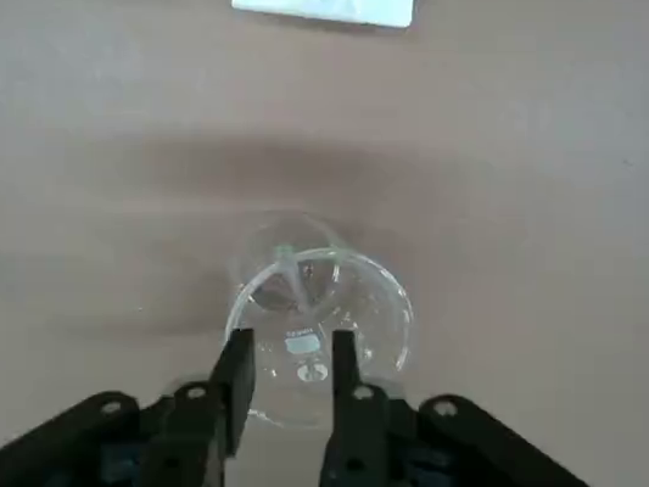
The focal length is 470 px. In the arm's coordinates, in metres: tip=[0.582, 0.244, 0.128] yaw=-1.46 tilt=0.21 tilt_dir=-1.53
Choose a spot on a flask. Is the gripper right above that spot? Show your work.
Flask: at (319, 330)
Where the gripper would land: (268, 273)
Offset right in the image ~ 0.031 m
Offset up in the image ~ -0.044 m
Image right, in the arm's axes = (cos(yaw), sin(yaw)) = (cos(-1.46), sin(-1.46)) = (0.111, -0.994)
Image up, in the arm's axes = (-sin(yaw), cos(yaw)) = (0.994, 0.111)
Move = offset right * image right + offset up * image up = 0.031 * (0.111, -0.994) + (-0.044) * (0.994, 0.111) = (-0.040, -0.036) m
New position = tip + move = (0.582, 0.244) + (-0.040, -0.036) = (0.542, 0.208) m
Distance to move = sqrt((-0.040)**2 + (-0.036)**2) = 0.054 m
Lined up (within 0.02 m)? 0.054 >= 0.02, so no
